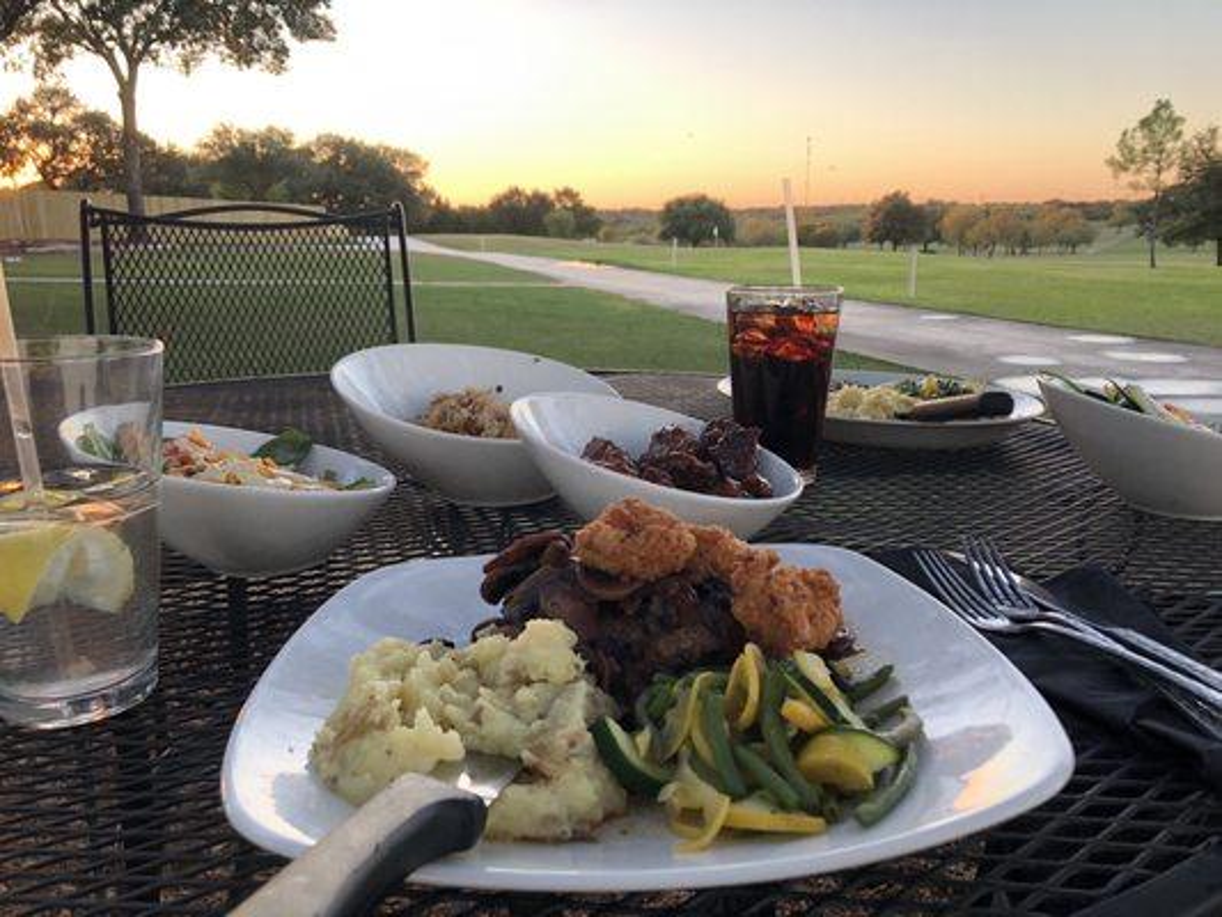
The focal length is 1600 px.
(1) depth from camera for the small white plate @ column 633, row 849
Use inches. No need to be exact.
Solution: 21
(2) How wide is the mashed potato @ column 478, row 718, so I know how far to open the claw? Use inches. No need to be exact.
Solution: 4
(3) how long the small white plate @ column 633, row 849 in real life
Use inches. No need to be exact.
Solution: 12
(4) Which object has the greater depth, the salad bowl @ column 267, row 510 or the mashed potato @ column 478, row 718?
Solution: salad bowl
